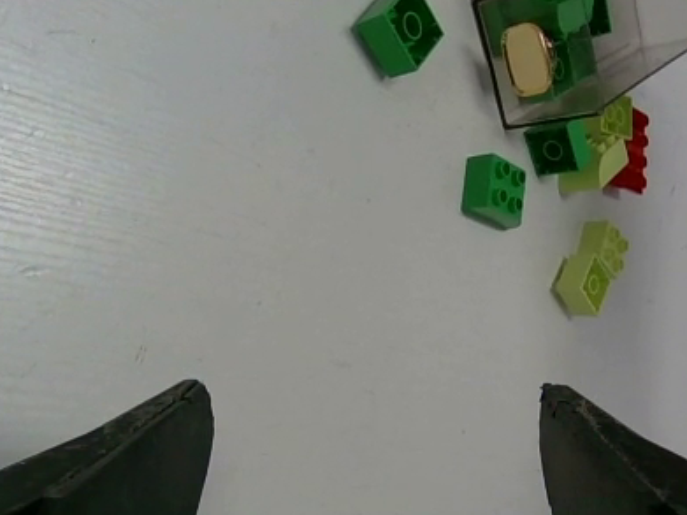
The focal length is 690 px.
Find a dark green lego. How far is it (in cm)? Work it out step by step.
Location: (557, 146)
Edge pixels: (530, 153), (587, 143)
Apparent size = √((587 − 530)² + (153 − 143)²) = 58 px
True size ≈ 3.7 cm
Distance = focal length × true size ÷ apparent size = 690 × 3.7 ÷ 58 = 44.0 cm
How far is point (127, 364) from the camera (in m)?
0.258
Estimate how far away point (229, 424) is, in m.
0.291
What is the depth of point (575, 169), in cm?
43.9
